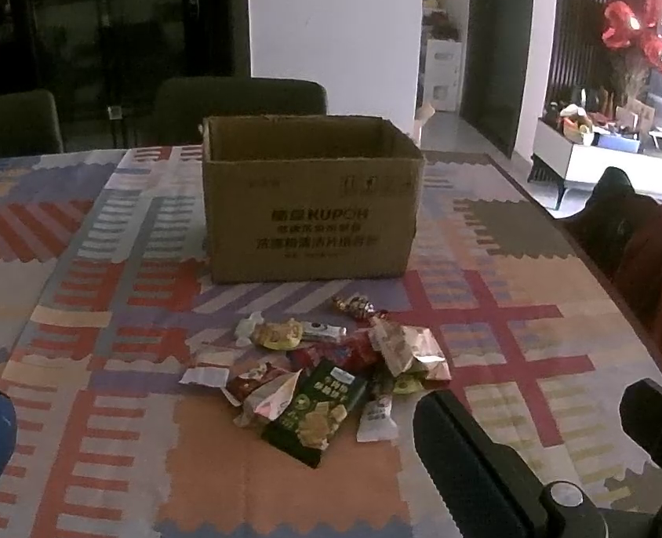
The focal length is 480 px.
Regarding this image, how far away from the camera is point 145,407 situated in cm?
38.5

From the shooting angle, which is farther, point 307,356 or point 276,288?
point 276,288

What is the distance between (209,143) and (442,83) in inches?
139.65

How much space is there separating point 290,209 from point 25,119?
775mm

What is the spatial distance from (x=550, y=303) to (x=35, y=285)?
632mm

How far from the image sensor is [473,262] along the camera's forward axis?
0.62m

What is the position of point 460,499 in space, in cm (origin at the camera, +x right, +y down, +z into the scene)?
(2.9, 4.7, 9.0)

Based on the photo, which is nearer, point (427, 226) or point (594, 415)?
point (594, 415)

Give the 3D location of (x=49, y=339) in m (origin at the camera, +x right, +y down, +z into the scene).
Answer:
(-0.285, 0.076, 0.432)

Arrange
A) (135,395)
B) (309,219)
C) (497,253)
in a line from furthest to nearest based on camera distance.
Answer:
(497,253), (309,219), (135,395)

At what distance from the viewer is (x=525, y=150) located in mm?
2815

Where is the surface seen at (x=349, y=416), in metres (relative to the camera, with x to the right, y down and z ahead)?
(0.019, 0.126, 0.404)

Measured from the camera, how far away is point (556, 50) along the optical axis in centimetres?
235.1

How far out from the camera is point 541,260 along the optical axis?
641 millimetres

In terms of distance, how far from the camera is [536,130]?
2.58 meters

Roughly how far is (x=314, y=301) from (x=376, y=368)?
0.13 m

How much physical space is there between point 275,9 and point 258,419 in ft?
4.65

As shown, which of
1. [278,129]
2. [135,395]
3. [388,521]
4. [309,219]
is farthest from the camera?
[278,129]

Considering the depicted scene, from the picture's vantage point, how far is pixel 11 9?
4.235 ft

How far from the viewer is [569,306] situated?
561 mm

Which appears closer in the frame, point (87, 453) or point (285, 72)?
point (87, 453)

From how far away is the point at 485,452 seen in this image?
0.286ft

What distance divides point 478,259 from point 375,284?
165 mm
